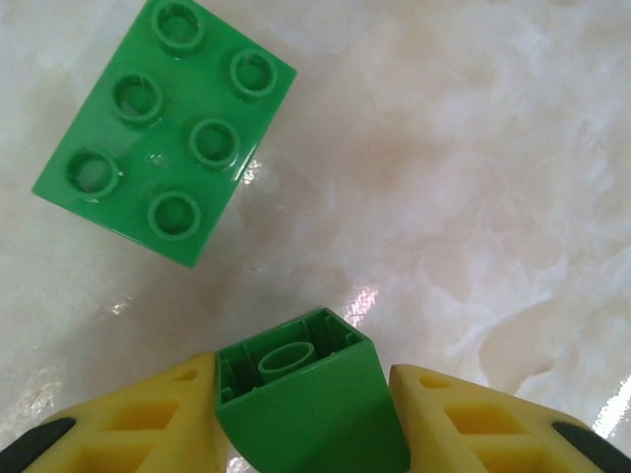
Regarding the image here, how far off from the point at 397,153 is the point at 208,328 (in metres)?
0.071

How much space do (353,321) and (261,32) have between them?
81mm

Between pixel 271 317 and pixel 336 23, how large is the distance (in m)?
0.082

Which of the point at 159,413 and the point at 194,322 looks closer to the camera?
the point at 159,413

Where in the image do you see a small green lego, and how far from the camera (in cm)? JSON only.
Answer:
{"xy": [301, 394], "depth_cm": 7.3}

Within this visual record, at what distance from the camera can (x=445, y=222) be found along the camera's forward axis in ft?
0.391

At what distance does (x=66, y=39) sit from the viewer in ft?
0.281

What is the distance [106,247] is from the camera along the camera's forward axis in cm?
8.9

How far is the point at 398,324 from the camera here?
0.114 meters

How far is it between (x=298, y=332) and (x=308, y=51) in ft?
0.245

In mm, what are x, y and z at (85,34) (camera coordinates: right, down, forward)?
(-52, -46, 87)

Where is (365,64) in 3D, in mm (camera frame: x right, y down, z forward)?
(14, -48, 110)

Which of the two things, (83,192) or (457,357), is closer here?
(83,192)

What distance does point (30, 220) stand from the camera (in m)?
0.084

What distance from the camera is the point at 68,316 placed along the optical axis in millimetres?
86

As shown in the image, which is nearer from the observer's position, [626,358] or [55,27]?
[55,27]

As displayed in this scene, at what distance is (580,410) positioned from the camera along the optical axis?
13.9cm

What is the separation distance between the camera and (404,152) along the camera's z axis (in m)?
0.114
